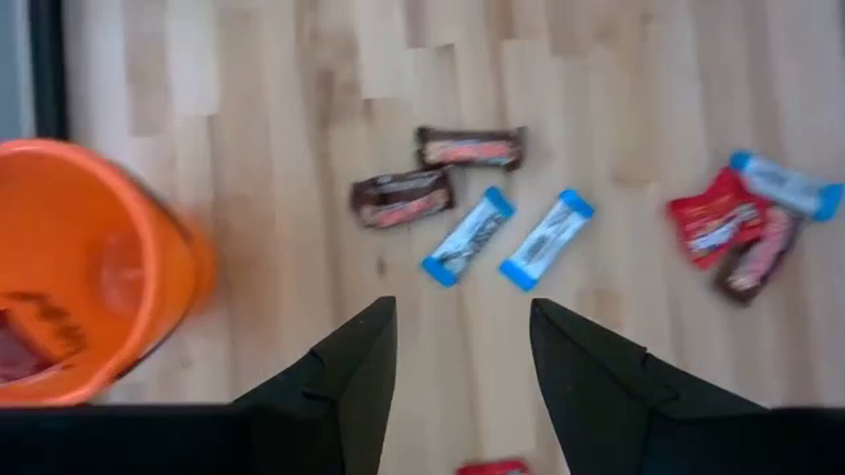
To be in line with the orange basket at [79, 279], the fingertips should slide 30.8 cm left.
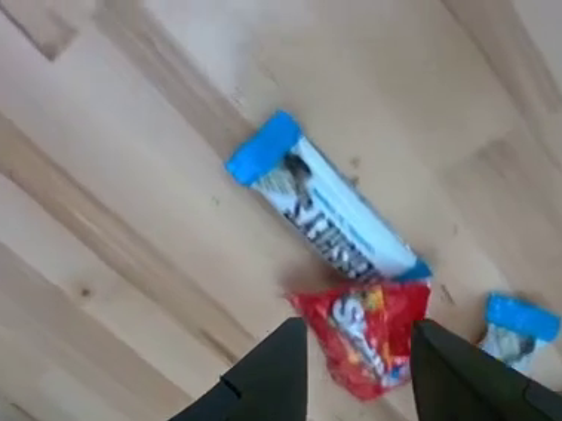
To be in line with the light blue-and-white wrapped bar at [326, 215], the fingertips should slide 1.0 cm left.
